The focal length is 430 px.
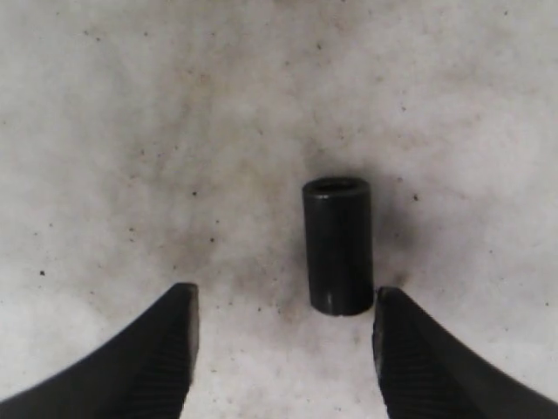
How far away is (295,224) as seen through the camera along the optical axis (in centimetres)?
12.5

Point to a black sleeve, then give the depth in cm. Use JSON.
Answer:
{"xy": [339, 245], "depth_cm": 11.1}

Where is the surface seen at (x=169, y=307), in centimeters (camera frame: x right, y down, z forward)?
(-2.5, 2.6, 9.7)

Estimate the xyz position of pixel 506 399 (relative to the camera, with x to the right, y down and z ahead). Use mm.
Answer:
(35, 32, 66)

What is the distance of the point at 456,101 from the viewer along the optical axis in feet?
0.372

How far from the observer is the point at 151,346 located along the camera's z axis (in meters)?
0.081

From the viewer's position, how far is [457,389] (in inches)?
2.72

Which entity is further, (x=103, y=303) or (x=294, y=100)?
(x=103, y=303)

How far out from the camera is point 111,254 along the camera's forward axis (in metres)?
0.130

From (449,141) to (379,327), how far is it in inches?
2.06

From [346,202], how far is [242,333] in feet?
0.188

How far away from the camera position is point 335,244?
11.1 centimetres

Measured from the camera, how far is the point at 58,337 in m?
0.139

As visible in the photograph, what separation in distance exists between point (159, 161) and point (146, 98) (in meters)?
0.018

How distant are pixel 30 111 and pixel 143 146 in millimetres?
31

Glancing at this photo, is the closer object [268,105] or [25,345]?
[268,105]

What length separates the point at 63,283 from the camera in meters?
0.133
